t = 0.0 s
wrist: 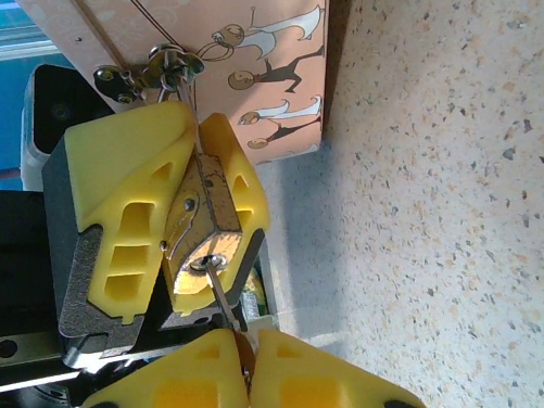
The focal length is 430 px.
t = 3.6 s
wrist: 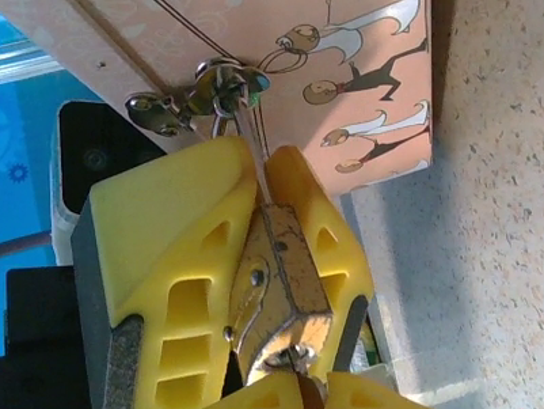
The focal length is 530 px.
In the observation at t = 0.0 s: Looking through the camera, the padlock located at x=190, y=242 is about 4.1 inches away.
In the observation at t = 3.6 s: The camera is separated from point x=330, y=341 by 4.9 inches.
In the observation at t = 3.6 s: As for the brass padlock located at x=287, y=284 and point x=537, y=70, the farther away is point x=537, y=70.
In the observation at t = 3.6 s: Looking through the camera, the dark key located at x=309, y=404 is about 3.1 inches away.
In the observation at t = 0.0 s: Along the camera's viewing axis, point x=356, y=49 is 7.6 inches out.
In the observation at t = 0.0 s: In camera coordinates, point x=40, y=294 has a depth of 5.5 inches.
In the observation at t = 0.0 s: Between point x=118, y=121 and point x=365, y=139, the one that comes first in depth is point x=118, y=121.
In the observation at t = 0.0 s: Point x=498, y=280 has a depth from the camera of 5.2 inches.
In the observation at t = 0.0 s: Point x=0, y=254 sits 5.6 inches from the camera.
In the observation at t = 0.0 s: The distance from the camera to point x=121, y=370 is 6.6 inches.
